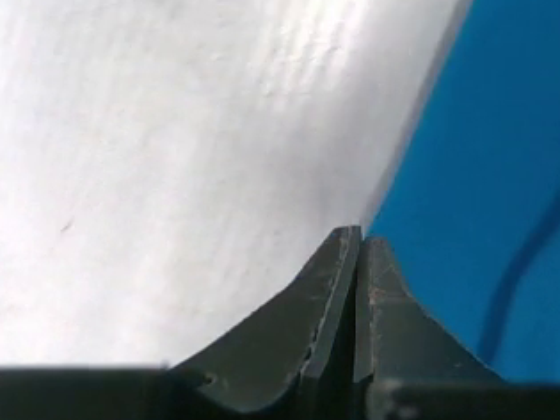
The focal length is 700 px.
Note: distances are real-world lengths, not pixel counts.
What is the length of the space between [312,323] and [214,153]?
11.4cm

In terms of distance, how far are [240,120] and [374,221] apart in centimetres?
4.7

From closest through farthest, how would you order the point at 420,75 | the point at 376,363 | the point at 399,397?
the point at 399,397 < the point at 376,363 < the point at 420,75

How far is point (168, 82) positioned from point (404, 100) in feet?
0.217

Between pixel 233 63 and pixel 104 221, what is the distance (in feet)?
0.202

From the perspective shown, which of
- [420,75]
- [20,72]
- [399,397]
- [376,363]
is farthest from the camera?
[20,72]

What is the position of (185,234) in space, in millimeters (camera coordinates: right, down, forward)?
(-27, 7, 212)

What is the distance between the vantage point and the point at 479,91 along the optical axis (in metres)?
0.183

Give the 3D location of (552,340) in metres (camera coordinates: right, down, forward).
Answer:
(0.079, 0.038, 0.197)

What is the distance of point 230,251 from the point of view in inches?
8.30

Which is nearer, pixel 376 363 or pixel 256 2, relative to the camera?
pixel 376 363

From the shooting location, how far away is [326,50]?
19.0 centimetres

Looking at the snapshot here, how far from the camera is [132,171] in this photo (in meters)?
0.209

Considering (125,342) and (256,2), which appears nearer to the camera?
(256,2)

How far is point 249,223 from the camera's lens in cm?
20.7

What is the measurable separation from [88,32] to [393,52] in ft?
0.279

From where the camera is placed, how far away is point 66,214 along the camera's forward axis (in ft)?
0.711

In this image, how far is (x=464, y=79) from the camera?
0.183m

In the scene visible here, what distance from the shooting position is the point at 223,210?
0.681ft

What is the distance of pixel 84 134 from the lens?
209 millimetres

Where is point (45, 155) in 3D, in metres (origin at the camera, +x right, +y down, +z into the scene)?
(-0.067, -0.016, 0.213)

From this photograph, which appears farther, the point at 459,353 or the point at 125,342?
the point at 125,342

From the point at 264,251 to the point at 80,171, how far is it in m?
0.058
